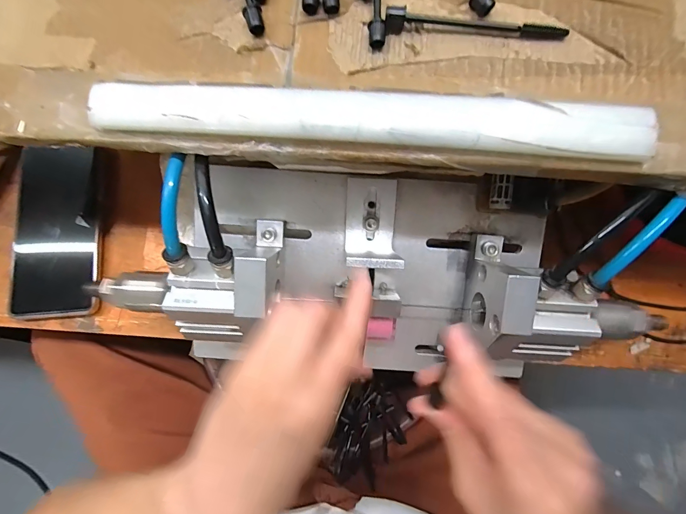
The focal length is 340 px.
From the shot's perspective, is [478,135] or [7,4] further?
[7,4]

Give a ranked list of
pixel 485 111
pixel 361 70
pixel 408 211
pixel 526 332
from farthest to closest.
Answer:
pixel 408 211, pixel 526 332, pixel 361 70, pixel 485 111

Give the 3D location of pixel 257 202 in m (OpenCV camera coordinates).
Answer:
(-0.067, -0.043, 0.270)

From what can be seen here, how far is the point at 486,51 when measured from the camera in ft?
0.629

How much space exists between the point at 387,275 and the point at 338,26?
0.570 feet

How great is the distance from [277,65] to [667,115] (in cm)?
21.3

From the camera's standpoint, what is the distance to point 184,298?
0.714 ft

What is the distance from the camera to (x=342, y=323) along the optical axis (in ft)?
0.628

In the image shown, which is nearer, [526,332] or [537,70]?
[537,70]

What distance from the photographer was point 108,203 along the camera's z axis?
1.070 ft

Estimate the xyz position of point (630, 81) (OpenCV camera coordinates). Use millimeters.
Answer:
(156, -96, 187)

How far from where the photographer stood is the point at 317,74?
193mm

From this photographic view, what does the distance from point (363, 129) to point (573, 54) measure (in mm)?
127

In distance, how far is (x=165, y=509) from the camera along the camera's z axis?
17.0 centimetres

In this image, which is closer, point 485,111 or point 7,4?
point 485,111

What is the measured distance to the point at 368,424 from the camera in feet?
1.471

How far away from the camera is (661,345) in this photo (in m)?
0.307

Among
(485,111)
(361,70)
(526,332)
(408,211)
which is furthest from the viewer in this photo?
(408,211)

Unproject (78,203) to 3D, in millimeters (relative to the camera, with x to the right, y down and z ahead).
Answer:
(-324, -66, 420)

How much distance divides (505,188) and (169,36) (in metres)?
0.235

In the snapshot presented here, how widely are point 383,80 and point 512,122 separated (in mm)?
73

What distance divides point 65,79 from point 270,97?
0.402 feet

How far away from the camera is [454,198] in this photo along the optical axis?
267 millimetres
